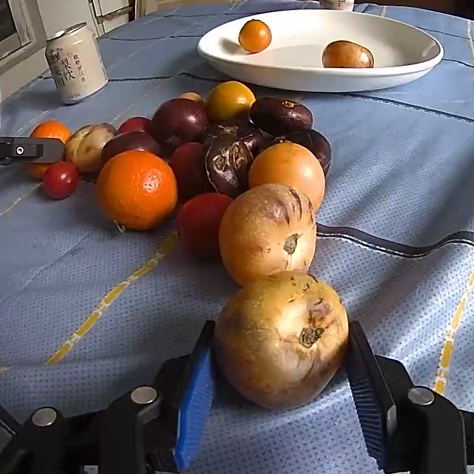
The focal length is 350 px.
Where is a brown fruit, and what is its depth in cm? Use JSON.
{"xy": [277, 116], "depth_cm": 20.4}
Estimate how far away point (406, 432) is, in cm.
6.6
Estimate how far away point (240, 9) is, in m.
0.57
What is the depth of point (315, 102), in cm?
27.0
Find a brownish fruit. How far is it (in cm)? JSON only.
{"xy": [339, 53], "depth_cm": 24.9}
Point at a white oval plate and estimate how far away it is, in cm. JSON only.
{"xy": [405, 53], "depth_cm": 33.4}
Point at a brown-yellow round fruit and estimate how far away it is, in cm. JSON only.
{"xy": [280, 345], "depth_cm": 9.3}
